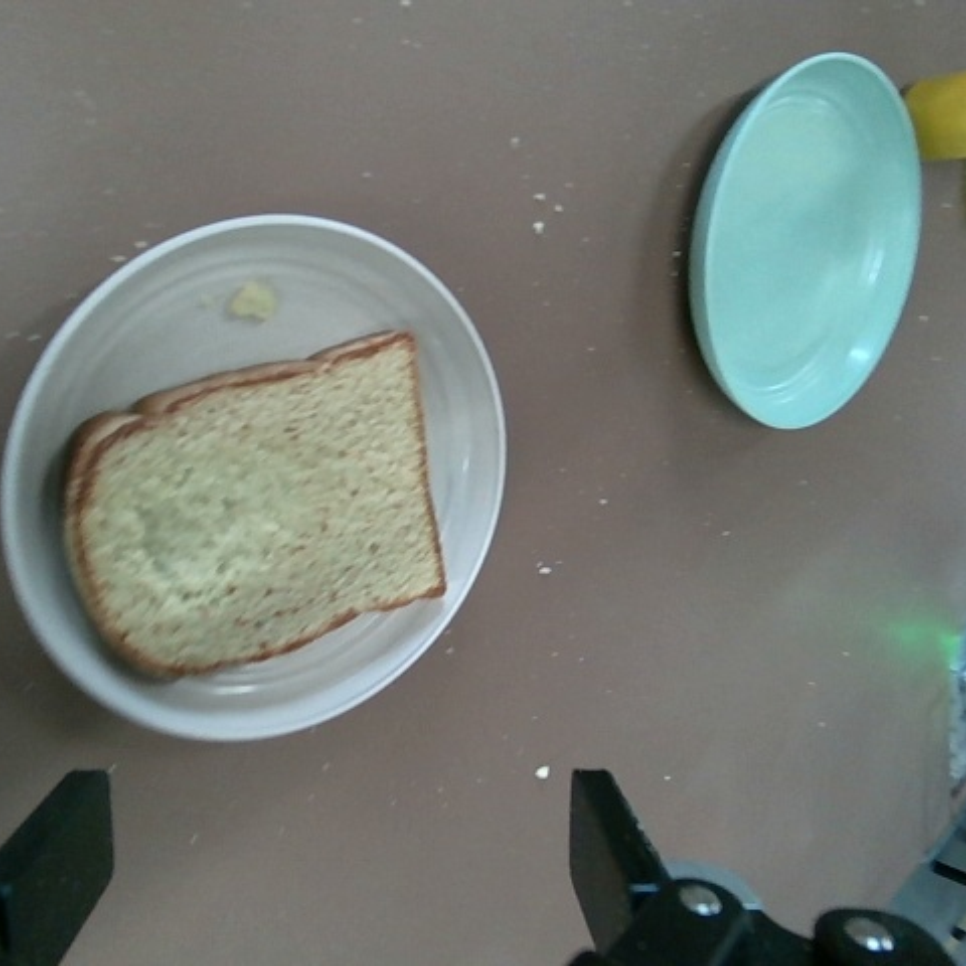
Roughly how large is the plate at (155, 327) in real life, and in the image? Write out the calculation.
Real size ~ 19.6 cm
Edge pixels: (252, 218), (252, 737)
Apparent size = 737 - 218 = 519 px
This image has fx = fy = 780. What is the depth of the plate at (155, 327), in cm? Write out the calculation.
Distance = focal length * real size / apparent size = 780 * 19.6 / 519 = 29.5 cm
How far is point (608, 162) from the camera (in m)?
0.365
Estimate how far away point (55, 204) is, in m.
0.250
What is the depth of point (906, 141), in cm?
44.1
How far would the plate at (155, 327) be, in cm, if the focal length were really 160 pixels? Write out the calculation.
Distance = focal length * real size / apparent size = 160 * 19.6 / 519 = 6.0 cm
